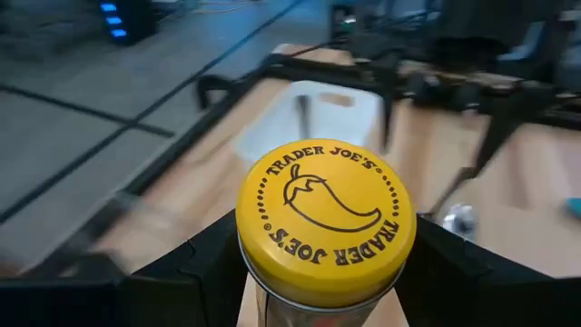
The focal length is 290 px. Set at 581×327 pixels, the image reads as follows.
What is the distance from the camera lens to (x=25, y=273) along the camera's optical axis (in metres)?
0.31

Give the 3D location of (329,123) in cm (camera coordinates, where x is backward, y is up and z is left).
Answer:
(-48.0, 6.9, -6.0)

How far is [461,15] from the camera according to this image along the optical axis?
0.20 m

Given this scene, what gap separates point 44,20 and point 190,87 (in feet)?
5.30

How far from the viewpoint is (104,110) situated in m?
2.21

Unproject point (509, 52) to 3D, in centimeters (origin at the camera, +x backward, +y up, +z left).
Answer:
(-21.9, 8.6, -16.4)

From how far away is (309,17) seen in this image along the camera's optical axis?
3.44 metres

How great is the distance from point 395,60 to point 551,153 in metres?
0.38

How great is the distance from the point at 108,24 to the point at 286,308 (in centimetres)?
378.9

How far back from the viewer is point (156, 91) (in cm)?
239.4

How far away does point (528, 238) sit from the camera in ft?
1.12

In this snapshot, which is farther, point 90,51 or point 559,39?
point 90,51

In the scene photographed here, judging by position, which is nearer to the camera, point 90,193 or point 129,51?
point 90,193

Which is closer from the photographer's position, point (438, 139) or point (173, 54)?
point (438, 139)

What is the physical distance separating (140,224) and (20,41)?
11.461 feet

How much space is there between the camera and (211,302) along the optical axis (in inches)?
2.55

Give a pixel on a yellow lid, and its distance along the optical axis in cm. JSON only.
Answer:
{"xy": [326, 216], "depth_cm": 7.3}

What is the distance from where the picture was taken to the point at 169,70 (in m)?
2.67
